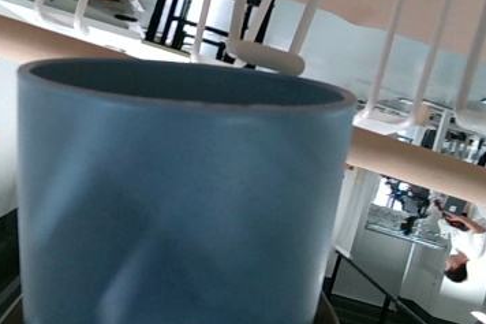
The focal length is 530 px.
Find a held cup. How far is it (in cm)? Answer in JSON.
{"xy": [178, 248], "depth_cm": 10.5}
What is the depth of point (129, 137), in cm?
10.0
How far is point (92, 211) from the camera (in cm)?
10.7
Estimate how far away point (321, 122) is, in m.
0.108
